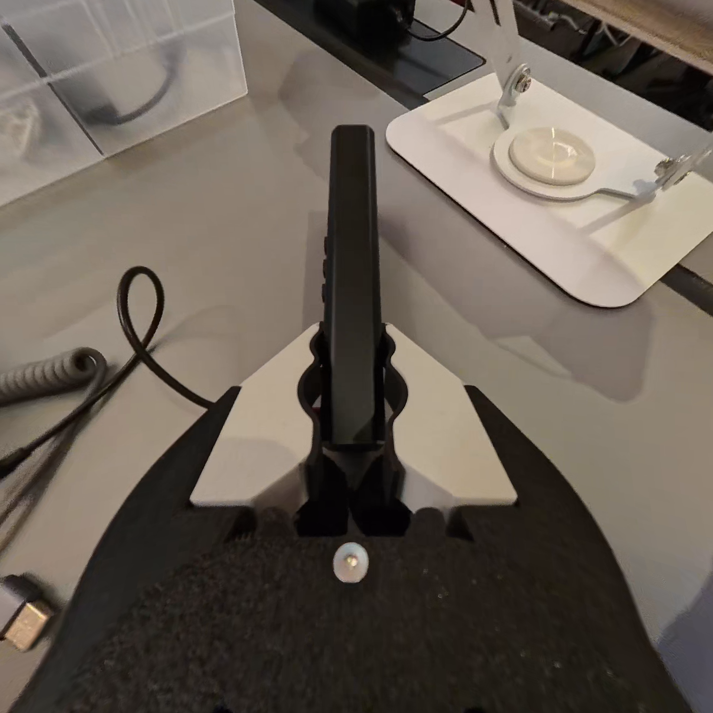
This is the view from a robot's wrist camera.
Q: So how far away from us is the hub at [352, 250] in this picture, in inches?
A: 5.2 inches
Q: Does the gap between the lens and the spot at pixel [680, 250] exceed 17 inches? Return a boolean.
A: false
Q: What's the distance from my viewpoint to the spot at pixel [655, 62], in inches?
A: 60.5 inches
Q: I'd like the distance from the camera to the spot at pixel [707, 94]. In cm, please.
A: 115.1 centimeters
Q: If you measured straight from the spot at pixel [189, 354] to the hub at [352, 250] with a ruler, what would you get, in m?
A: 0.111 meters
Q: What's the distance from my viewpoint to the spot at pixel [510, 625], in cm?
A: 4.3 centimeters
